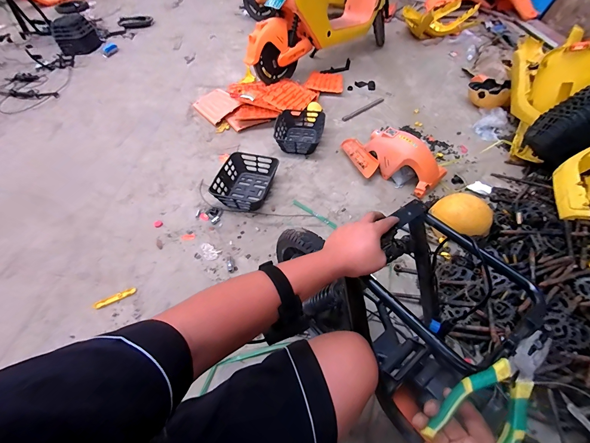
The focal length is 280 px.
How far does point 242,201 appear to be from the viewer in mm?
1443

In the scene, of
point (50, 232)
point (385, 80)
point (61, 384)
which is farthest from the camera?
point (385, 80)

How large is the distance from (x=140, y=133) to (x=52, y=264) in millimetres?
972

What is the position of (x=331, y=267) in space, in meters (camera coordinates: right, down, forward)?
(0.053, 0.067, 0.405)

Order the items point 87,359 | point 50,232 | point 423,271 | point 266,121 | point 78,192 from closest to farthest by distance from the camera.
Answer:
point 87,359 → point 423,271 → point 50,232 → point 78,192 → point 266,121

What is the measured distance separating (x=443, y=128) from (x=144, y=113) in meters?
2.079

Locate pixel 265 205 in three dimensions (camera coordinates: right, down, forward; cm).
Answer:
(-15.3, -8.0, 143.5)

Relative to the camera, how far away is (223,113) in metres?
1.934

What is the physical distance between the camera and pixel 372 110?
2031 mm

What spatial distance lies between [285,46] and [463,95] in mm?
1404

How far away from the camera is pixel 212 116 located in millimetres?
1919

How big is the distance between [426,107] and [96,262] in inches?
90.98

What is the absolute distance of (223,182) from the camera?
1.456 m

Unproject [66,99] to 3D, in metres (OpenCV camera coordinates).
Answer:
(-1.687, -0.898, 2.056)

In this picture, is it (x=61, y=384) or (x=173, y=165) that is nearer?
(x=61, y=384)

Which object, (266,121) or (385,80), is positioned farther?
(385,80)

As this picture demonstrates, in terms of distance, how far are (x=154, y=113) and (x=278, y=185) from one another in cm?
114.0

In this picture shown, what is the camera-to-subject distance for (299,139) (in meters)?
1.822

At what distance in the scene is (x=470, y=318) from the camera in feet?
3.442

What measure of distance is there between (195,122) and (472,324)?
6.337 feet

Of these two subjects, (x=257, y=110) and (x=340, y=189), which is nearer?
(x=340, y=189)

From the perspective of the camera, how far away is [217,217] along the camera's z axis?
1.385 m

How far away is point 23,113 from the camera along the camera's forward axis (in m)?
1.992
